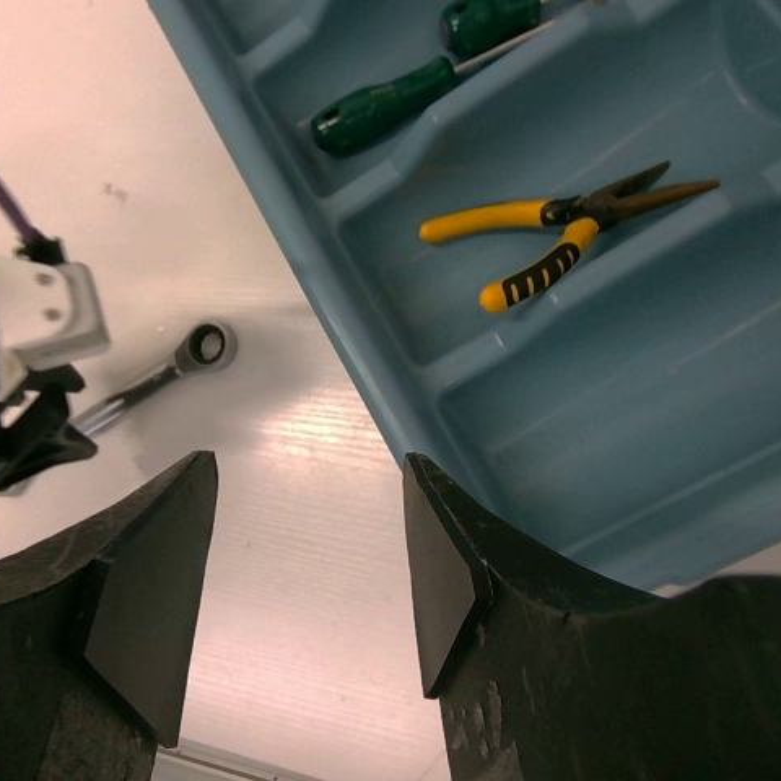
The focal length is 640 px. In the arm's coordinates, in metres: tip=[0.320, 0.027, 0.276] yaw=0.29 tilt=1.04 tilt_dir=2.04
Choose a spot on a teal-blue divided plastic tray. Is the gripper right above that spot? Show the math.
Teal-blue divided plastic tray: at (640, 415)
Going straight down, the gripper lands at: (451, 475)
Gap right in the image ≈ 0.106 m
Gap up in the image ≈ 0.032 m
Image right, in the arm's axes = (cos(yaw), sin(yaw)) = (cos(0.29), sin(0.29)) = (0.958, 0.286)
Image up, in the arm's axes = (-sin(yaw), cos(yaw)) = (-0.286, 0.958)
Move = gap right · image right + gap up · image up = 0.106 · (0.958, 0.286) + 0.032 · (-0.286, 0.958) = (0.092, 0.061) m
Goal = tip + move = (0.320, 0.027) + (0.092, 0.061) = (0.412, 0.088) m
Length of the move = √(0.092² + 0.061²) = 0.110 m
Lined up (within 0.02 m)? 0.110 ≥ 0.02, so no
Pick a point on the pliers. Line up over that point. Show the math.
Pliers: at (586, 215)
Going straight down, the gripper lands at: (451, 475)
Gap right in the image ≈ 0.082 m
Gap up in the image ≈ 0.139 m
Image right, in the arm's axes = (cos(yaw), sin(yaw)) = (cos(0.29), sin(0.29)) = (0.958, 0.286)
Image up, in the arm's axes = (-sin(yaw), cos(yaw)) = (-0.286, 0.958)
Move = gap right · image right + gap up · image up = 0.082 · (0.958, 0.286) + 0.139 · (-0.286, 0.958) = (0.039, 0.157) m
Goal = tip + move = (0.320, 0.027) + (0.039, 0.157) = (0.359, 0.184) m
Length of the move = √(0.039² + 0.157²) = 0.162 m
Lined up before the move (within 0.02 m)? 0.162 ≥ 0.02, so no
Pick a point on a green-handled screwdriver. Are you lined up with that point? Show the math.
Green-handled screwdriver: at (370, 113)
Going straight down, the gripper lands at: (451, 475)
Gap right in the image ≈ -0.042 m
Gap up in the image ≈ 0.230 m
Image right, in the arm's axes = (cos(yaw), sin(yaw)) = (cos(0.29), sin(0.29)) = (0.958, 0.286)
Image up, in the arm's axes = (-sin(yaw), cos(yaw)) = (-0.286, 0.958)
Move = gap right · image right + gap up · image up = -0.042 · (0.958, 0.286) + 0.230 · (-0.286, 0.958) = (-0.106, 0.208) m
Goal = tip + move = (0.320, 0.027) + (-0.106, 0.208) = (0.214, 0.235) m
Length of the move = √((-0.106)² + 0.208²) = 0.233 m
Lined up (within 0.02 m)? 0.233 ≥ 0.02, so no
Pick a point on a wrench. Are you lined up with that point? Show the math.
Wrench: at (207, 349)
Going straight down, the gripper lands at: (451, 475)
Gap right in the image ≈ -0.170 m
Gap up in the image ≈ 0.089 m
Image right, in the arm's axes = (cos(yaw), sin(yaw)) = (cos(0.29), sin(0.29)) = (0.958, 0.286)
Image up, in the arm's axes = (-sin(yaw), cos(yaw)) = (-0.286, 0.958)
Move = gap right · image right + gap up · image up = -0.170 · (0.958, 0.286) + 0.089 · (-0.286, 0.958) = (-0.188, 0.037) m
Goal = tip + move = (0.320, 0.027) + (-0.188, 0.037) = (0.132, 0.064) m
Length of the move = √((-0.188)² + 0.037²) = 0.192 m
Lined up (within 0.02 m)? 0.192 ≥ 0.02, so no
